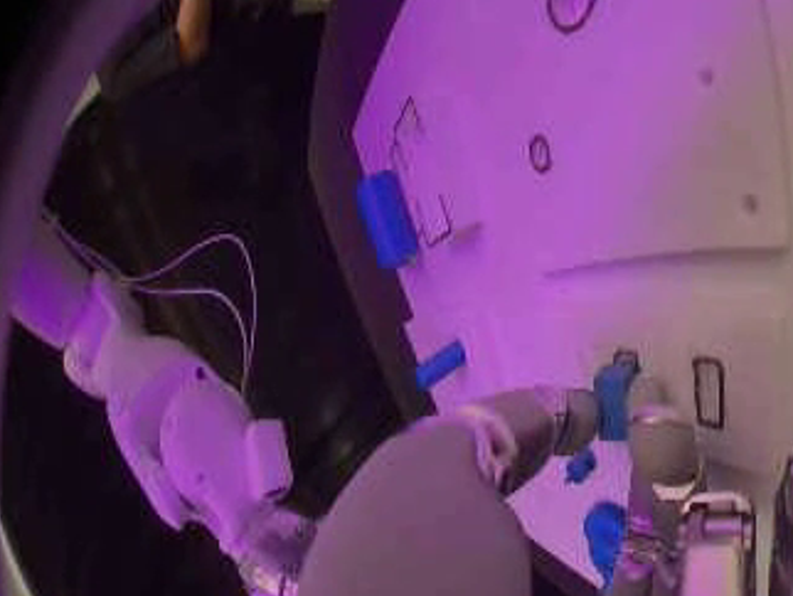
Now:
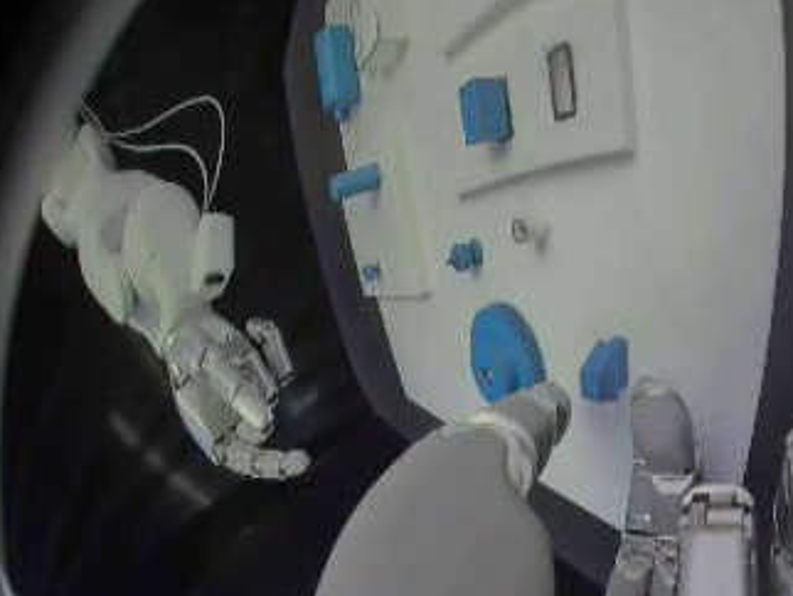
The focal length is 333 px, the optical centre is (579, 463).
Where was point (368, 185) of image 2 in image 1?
[452, 366]
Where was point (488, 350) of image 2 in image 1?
[611, 551]
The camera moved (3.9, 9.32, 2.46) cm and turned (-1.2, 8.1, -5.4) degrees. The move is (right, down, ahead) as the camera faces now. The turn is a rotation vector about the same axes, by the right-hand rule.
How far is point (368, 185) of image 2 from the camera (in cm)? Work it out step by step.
In image 1: (452, 366)
Lens distortion: too large to triangulate
Depth by eye ≈ 18.4 cm
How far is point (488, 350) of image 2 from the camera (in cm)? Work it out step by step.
In image 1: (611, 551)
Lens distortion: too large to triangulate
Depth by eye ≈ 18.6 cm
